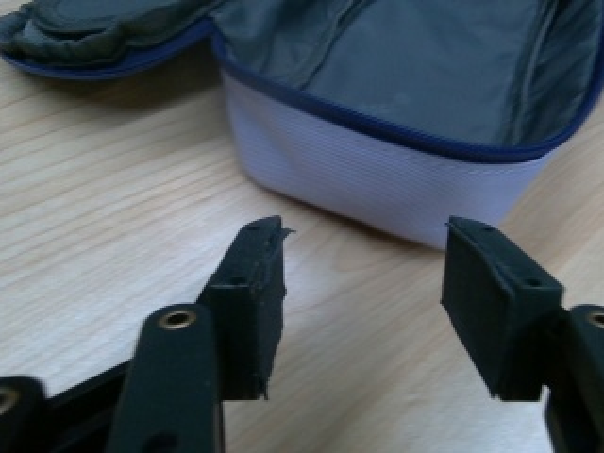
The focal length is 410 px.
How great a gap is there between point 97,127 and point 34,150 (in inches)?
0.87

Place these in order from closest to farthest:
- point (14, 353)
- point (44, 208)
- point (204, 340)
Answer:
point (204, 340) < point (14, 353) < point (44, 208)

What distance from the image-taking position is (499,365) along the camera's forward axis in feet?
0.232

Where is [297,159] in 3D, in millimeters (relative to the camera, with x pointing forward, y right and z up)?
(120, -1, 19)

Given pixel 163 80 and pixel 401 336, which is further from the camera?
pixel 163 80

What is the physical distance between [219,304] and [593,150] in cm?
18.6

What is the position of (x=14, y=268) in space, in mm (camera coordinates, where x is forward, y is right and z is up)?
(126, -85, -13)

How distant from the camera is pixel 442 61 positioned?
194 mm

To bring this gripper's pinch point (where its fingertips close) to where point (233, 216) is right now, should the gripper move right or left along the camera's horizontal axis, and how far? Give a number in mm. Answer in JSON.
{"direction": "left", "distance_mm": 39}

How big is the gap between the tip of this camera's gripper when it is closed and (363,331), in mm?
27

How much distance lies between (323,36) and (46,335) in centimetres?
16.2

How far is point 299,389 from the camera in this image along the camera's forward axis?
0.113 m

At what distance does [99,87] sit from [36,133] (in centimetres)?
3.1

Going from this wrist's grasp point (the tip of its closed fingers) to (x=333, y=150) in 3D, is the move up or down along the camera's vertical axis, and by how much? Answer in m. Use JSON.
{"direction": "up", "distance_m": 0.028}

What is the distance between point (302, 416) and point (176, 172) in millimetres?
93

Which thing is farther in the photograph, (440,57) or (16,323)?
(440,57)

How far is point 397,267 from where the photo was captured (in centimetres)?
13.7

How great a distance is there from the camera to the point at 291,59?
181 millimetres

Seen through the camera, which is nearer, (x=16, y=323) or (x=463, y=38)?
(x=16, y=323)

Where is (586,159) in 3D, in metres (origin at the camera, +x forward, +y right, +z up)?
(0.172, 0.125, 0.030)

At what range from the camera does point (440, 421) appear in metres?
0.111

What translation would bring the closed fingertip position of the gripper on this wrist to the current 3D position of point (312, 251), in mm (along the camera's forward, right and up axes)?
(24, -12, -1)

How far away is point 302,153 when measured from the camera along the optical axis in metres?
0.116

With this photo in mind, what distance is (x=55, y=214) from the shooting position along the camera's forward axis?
0.137m

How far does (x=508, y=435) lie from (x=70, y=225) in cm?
14.6

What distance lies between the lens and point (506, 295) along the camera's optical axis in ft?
0.222

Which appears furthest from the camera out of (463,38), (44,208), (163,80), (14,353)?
(463,38)
